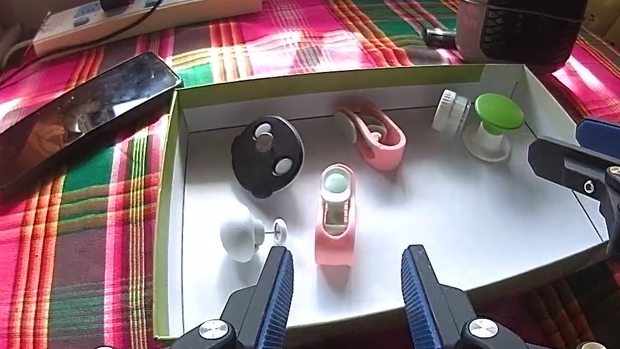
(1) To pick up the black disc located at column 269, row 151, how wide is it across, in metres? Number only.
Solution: 0.041
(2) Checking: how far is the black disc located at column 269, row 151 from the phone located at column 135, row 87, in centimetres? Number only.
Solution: 13.4
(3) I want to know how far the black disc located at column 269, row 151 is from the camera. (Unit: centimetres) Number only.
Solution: 19.7
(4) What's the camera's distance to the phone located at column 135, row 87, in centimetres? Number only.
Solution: 24.6
